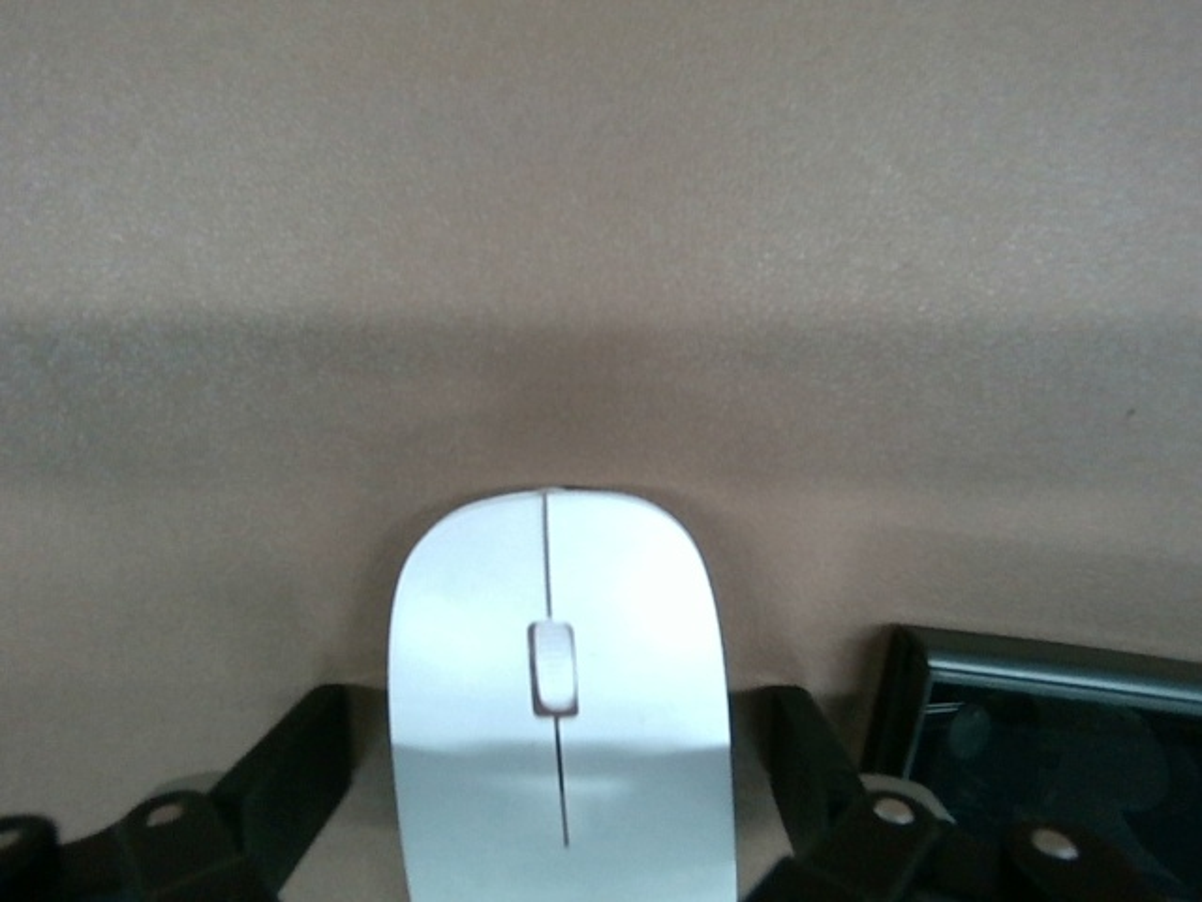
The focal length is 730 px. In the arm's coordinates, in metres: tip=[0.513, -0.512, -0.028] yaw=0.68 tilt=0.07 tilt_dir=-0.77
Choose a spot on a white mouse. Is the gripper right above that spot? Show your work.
White mouse: at (556, 696)
Going straight down, the gripper lands at: (561, 734)
Offset right in the image ≈ 0.002 m
Offset up in the image ≈ 0.032 m
Image right, in the arm's axes = (cos(yaw), sin(yaw)) = (cos(0.68), sin(0.68)) = (0.778, 0.629)
Image up, in the arm's axes = (-sin(yaw), cos(yaw)) = (-0.629, 0.778)
Move = offset right × image right + offset up × image up = 0.002 × (0.778, 0.629) + 0.032 × (-0.629, 0.778) = (-0.019, 0.026) m
Target = tip + move = (0.513, -0.512) + (-0.019, 0.026) = (0.494, -0.486) m
Length of the move = √((-0.019)² + 0.026²) = 0.032 m
Lined up (within 0.02 m)? 0.032 ≥ 0.02, so no
